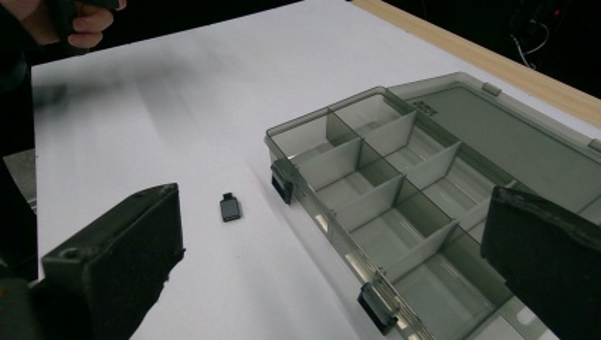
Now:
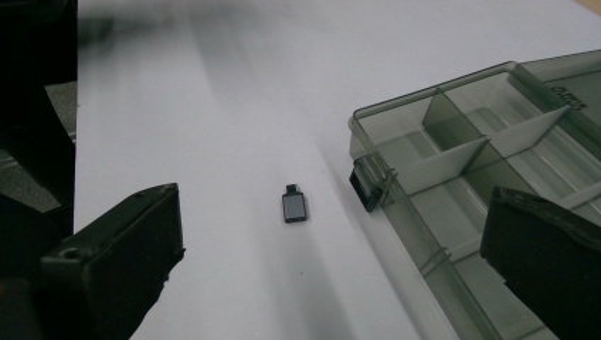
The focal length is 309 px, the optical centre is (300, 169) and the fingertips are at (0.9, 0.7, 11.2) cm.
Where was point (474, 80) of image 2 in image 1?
[355, 101]
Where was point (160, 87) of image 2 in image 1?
[113, 134]
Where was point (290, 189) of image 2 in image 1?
[226, 196]
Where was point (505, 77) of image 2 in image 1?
[380, 98]
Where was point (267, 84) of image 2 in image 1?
[204, 123]
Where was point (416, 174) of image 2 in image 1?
[318, 169]
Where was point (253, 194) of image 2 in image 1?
[196, 204]
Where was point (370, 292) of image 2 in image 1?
[293, 261]
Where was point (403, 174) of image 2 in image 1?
[306, 169]
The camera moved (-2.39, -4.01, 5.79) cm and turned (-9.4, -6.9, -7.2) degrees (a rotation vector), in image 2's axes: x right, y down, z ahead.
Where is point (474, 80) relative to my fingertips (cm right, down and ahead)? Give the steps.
Same point in image 1: (355, 101)
Lens distortion: small
Without the rotation = (355, 101) rotated by (9.4, 6.9, 7.2) degrees = (411, 53)
Parallax in x = 411 - 474 = -63 px
Pixels from centre = 411 - 300 = 111 px
Depth = (focal length × move right - pixels from centre × move ahead) / parallax = (309 × (-2.39) - 111 × 5.79) / (-63) = (-738.51 - 642.69) / (-63) = -1381.2 / (-63) = 21.9 cm
Right of the camera = (x - centre x) × depth / focal length = (474 - 300) × 21.9 / 309 = 12.3 cm
Down from the camera = (y - centre y) × depth / focal length = (80 - 169) × 21.9 / 309 = -6.3 cm
Offset = (right, down, depth) - fingertips = (12.3, -6.3, 21.9) - (0.9, 0.7, 11.2) = (11.4, -7.0, 10.7) cm
If I closed now, would that point be between the fingertips? no
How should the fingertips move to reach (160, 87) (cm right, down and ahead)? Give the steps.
Same point in image 1: (113, 134)
Lens distortion: small
Without the rotation = (113, 134) rotated by (9.4, 6.9, 7.2) degrees = (163, 64)
Parallax in y = 64 - 87 = -23 px
Pixels from centre = 64 - 169 = -105 px
Depth = (focal length × move down - pixels from centre × move ahead) / parallax = (309 × (-4.01) - (-105) × 5.79) / (-23) = (-1239.09 - (-607.95)) / (-23) = -631.14 / (-23) = 27.4 cm
Right of the camera = (x - centre x) × depth / focal length = (160 - 300) × 27.4 / 309 = -12.4 cm
Down from the camera = (y - centre y) × depth / focal length = (87 - 169) × 27.4 / 309 = -7.3 cm
Offset = (right, down, depth) - fingertips = (-12.4, -7.3, 27.4) - (0.9, 0.7, 11.2) = (-13.3, -8.0, 16.2) cm
If I closed now, would that point be between the fingertips? no
